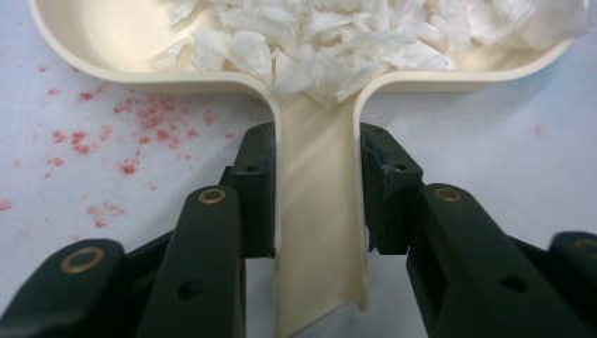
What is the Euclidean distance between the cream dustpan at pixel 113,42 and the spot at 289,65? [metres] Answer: 0.061 metres.
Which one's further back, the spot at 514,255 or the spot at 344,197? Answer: The spot at 344,197.
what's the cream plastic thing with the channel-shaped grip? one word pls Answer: Dustpan
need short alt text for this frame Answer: Gripper holding a scoop of white scraps
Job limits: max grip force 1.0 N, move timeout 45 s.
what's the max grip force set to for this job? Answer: The max grip force is set to 1.0 N.
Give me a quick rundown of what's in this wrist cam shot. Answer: Black gripper fingers are closed on either side of a cream plastic piece with a wide pan at the top of the frame. The pan holds a pile of torn white scraps that look like paper or tissue. The surface underneath is pale, with small reddish specks scattered mostly on the left.
